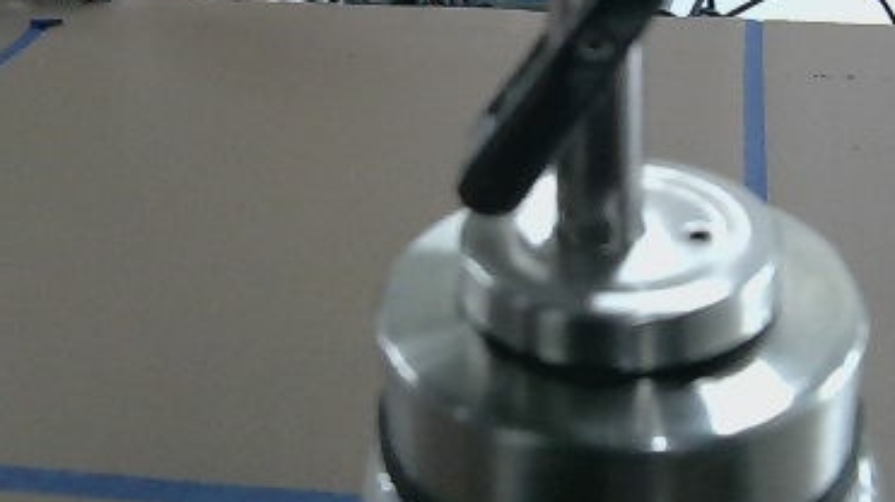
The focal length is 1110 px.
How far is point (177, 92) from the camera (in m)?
0.557
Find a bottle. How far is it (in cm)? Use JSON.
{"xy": [626, 495], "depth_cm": 10.0}
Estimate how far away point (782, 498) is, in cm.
10.5
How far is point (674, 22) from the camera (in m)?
0.642
